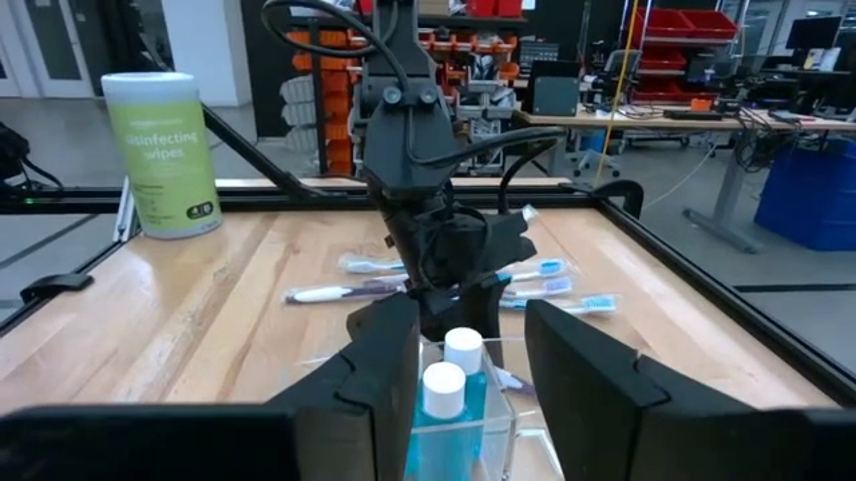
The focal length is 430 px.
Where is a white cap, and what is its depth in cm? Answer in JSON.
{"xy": [444, 380], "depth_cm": 22.9}
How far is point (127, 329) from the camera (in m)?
0.41
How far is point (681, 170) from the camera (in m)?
4.02
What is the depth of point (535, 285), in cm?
50.4
